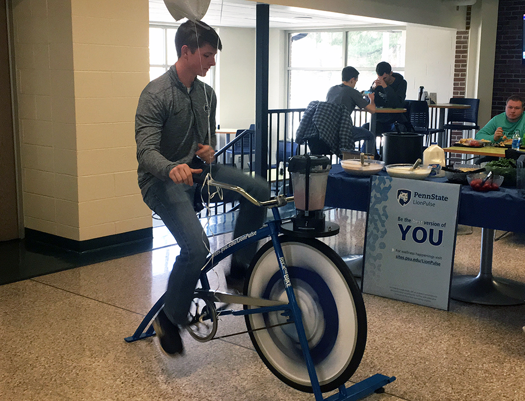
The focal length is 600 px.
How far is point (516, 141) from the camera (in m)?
4.96
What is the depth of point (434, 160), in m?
3.84
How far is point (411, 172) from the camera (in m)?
3.59
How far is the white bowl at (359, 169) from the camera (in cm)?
378.7
